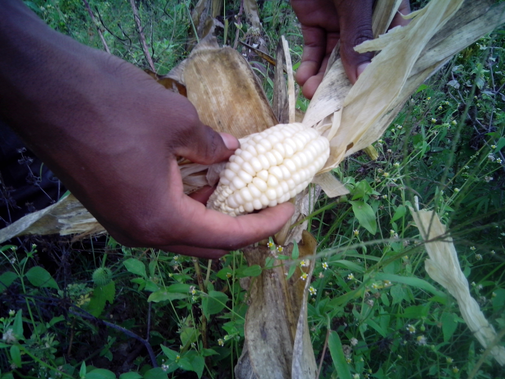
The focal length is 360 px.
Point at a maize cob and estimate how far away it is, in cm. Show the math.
Position in the image: (269, 168)
Endpoints: (209, 208), (324, 137)
Size in the image = sqrt((324 - 209)^2 + (208 - 137)^2) = 135 px
Real size ≈ 9.5 cm
Depth = focal length * real size / size in the image = 360 * 9.5 / 135 = 25.3 cm
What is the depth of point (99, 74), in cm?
19.5
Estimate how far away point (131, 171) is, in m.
0.19
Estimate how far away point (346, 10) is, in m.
0.31
